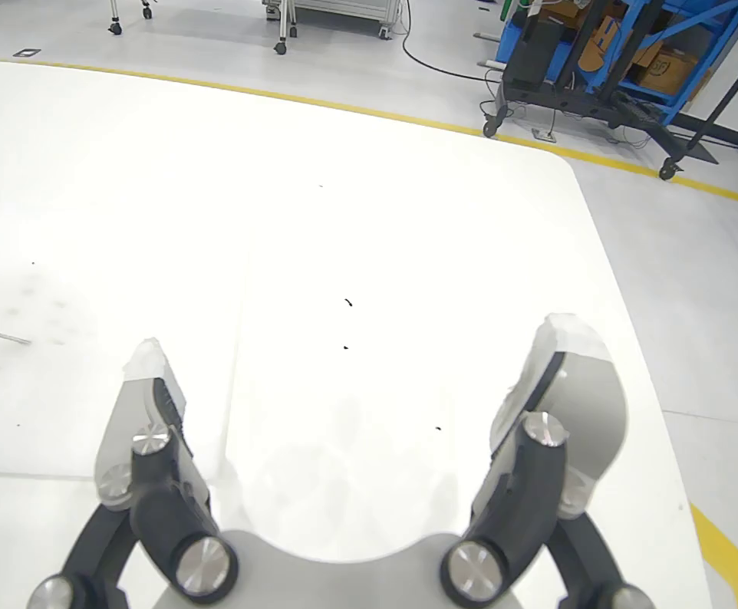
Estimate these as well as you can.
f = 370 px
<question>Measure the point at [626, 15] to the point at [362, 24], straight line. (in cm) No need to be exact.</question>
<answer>about 166 cm</answer>
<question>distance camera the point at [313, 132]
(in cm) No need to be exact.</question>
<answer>about 40 cm</answer>
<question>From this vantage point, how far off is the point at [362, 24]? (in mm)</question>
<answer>about 2689 mm</answer>
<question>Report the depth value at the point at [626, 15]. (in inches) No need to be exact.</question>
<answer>about 76 in</answer>
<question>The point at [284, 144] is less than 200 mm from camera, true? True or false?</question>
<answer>false</answer>
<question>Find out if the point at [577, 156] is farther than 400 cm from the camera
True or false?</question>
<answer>false</answer>
